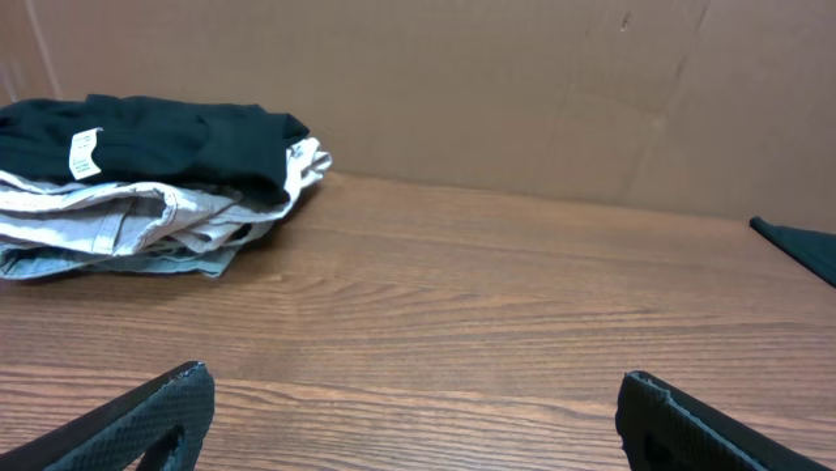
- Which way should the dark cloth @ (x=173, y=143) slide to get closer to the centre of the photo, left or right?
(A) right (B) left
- A
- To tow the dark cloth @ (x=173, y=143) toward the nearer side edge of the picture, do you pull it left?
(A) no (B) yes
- B
